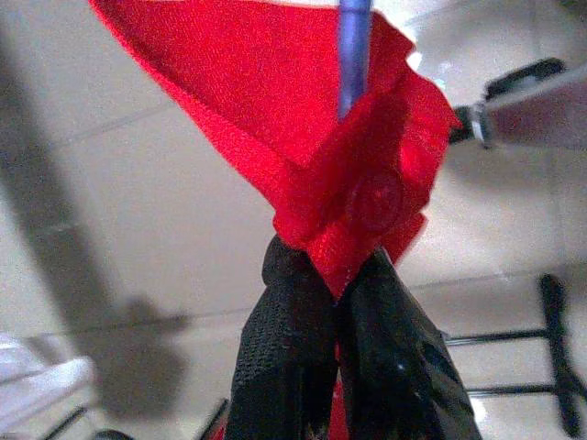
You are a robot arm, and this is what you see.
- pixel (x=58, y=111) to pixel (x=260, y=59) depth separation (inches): 33.2
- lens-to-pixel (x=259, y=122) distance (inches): 3.2
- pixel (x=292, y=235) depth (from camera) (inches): 2.6
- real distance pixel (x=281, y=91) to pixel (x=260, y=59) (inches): 0.4
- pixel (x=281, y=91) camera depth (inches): 3.4
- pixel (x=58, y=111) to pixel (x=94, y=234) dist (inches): 12.8
